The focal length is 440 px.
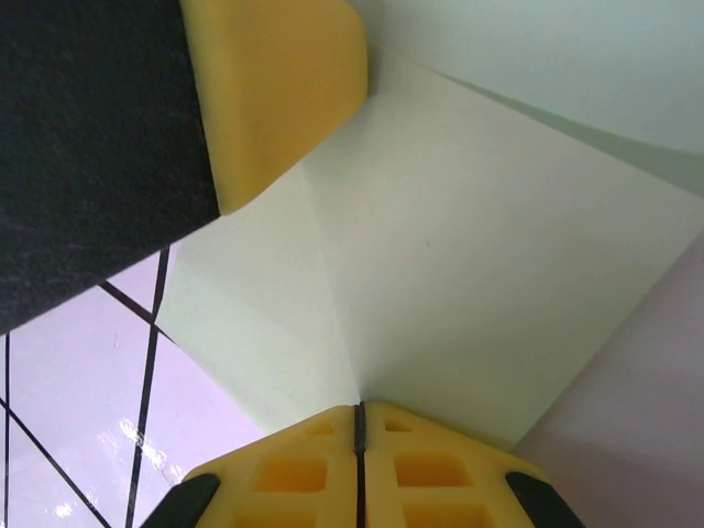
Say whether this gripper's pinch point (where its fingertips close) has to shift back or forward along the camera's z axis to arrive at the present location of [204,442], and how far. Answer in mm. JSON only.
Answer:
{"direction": "forward", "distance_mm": 36}

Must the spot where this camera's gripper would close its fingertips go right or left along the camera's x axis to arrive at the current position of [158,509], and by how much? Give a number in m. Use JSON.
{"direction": "left", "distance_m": 0.028}

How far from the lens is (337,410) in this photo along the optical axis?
8.6cm

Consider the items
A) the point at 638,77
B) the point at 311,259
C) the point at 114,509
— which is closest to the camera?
the point at 638,77

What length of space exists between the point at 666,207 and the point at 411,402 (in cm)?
5.6

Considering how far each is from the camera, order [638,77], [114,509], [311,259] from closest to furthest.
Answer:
[638,77] → [311,259] → [114,509]

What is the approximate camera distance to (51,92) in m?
0.045

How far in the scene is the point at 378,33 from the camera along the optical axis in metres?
0.081

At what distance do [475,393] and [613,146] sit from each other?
0.048m

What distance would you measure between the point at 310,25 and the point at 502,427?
0.074 meters

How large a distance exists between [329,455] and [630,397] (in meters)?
0.049

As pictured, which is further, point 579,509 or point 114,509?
point 114,509

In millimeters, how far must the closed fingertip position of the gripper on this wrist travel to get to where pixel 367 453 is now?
24

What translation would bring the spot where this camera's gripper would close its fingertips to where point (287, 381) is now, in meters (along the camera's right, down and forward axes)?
(-0.018, -0.007, 0.014)

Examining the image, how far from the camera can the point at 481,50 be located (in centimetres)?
7.2

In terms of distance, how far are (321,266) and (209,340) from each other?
0.046m

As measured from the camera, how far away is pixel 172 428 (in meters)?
0.137

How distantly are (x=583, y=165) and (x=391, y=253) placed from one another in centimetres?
3.7

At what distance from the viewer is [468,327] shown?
8.1 cm

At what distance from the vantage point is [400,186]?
8.3 centimetres

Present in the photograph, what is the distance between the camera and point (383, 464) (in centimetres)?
6.6

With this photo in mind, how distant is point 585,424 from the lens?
7.2cm

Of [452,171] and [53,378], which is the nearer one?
[452,171]

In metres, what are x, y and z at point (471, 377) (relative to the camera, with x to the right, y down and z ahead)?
(0.023, 0.021, 0.082)

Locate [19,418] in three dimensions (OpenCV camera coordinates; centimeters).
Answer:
(-15.8, 7.1, 20.4)

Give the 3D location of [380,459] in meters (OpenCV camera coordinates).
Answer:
(0.004, 0.030, 0.068)
